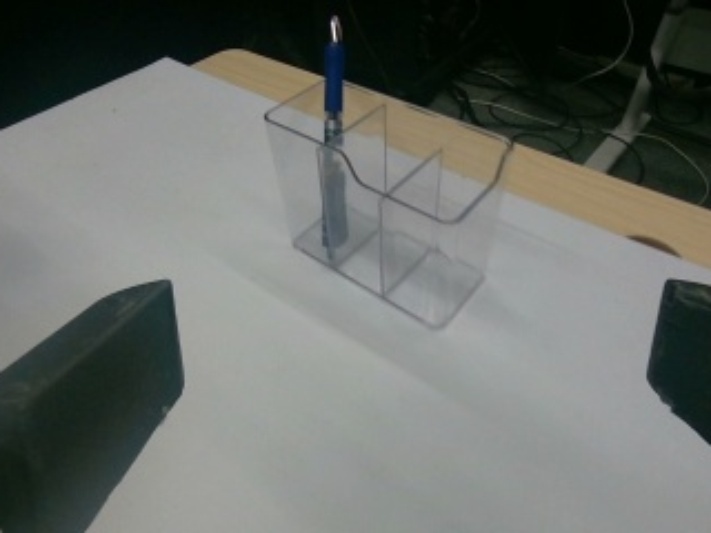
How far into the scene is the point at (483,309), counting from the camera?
approximately 294 millimetres
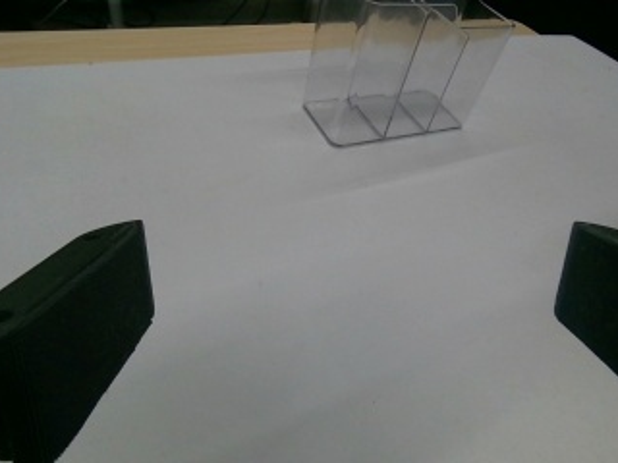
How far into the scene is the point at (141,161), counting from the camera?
approximately 263 millimetres
